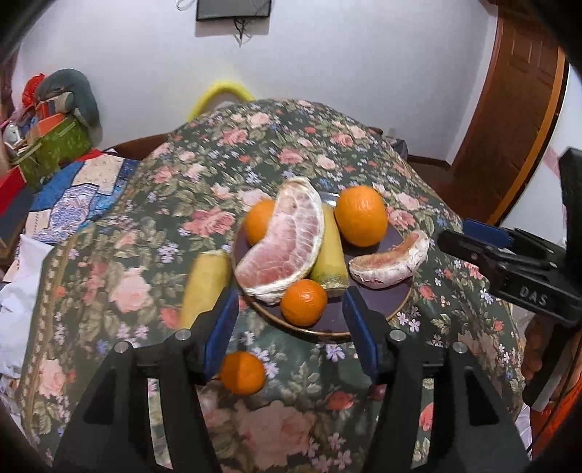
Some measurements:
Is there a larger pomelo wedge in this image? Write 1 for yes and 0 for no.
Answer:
1
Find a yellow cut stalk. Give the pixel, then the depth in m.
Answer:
(204, 287), 0.165m
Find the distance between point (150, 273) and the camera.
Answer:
About 0.185m
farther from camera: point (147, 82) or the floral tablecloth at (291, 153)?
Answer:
Point (147, 82)
